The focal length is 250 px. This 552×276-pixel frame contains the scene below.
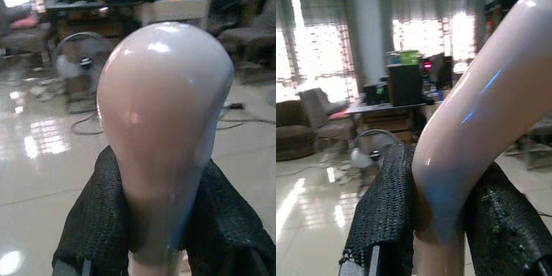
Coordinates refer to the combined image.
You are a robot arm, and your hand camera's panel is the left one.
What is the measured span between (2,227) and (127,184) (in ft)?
3.342

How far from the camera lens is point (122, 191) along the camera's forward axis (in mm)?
65

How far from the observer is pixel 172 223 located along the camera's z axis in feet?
0.222

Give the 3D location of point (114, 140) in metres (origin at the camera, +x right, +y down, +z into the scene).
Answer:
(-0.006, 0.001, 0.060)

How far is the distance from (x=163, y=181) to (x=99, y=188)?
0.020m

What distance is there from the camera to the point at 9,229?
884 mm

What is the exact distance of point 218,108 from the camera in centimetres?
7.0

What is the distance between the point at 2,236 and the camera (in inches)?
34.02

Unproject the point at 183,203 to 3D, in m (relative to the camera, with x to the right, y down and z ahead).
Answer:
(0.012, 0.017, 0.065)

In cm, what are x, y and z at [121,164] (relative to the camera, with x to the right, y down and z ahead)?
(-0.4, 0.7, 6.1)

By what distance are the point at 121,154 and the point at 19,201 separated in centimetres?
107.8

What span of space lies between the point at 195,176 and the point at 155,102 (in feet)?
0.070

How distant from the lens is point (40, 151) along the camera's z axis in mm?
1285

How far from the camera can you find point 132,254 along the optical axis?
0.260ft

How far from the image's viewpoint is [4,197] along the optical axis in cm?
101.0

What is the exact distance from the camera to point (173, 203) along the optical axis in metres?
0.063
